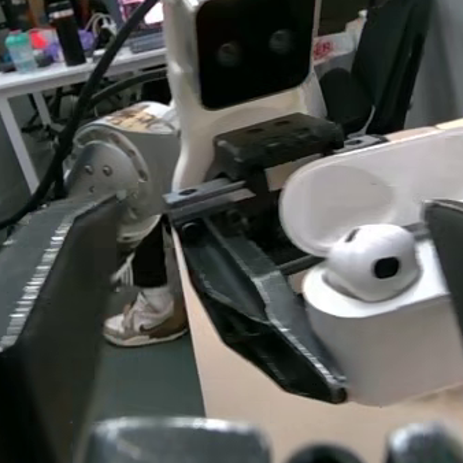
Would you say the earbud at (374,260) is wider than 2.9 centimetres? no
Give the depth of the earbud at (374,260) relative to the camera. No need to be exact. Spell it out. ten centimetres
